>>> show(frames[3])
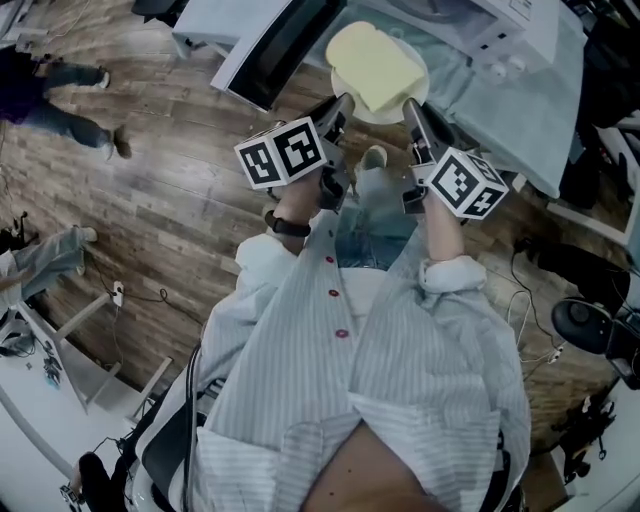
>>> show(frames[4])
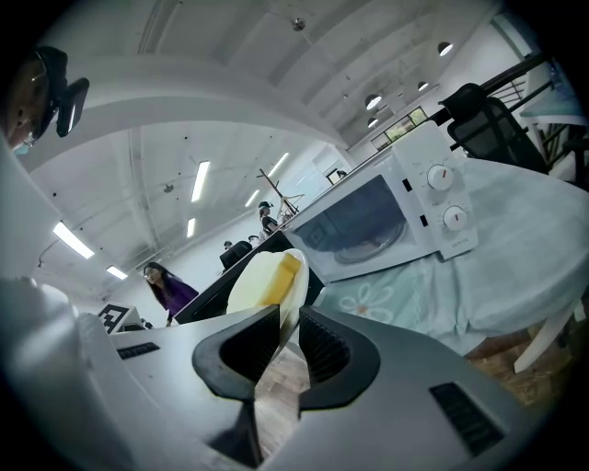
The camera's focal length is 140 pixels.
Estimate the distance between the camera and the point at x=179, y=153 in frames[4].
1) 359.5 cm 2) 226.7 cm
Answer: 2) 226.7 cm
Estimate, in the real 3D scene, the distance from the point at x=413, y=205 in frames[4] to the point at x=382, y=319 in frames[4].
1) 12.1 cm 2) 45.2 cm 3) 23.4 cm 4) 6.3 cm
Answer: 3) 23.4 cm
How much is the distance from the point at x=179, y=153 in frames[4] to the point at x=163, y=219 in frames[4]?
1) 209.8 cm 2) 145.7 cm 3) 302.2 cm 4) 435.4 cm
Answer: 1) 209.8 cm
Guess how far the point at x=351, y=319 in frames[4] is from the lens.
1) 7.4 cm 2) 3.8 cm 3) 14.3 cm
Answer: 1) 7.4 cm
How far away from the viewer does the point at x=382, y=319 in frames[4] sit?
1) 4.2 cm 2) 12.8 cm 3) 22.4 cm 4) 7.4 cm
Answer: 3) 22.4 cm
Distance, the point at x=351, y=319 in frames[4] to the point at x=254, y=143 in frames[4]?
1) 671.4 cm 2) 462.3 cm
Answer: 2) 462.3 cm
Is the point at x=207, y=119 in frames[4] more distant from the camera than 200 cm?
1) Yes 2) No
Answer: 2) No
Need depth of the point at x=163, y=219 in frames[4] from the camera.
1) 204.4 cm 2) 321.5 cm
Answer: 2) 321.5 cm
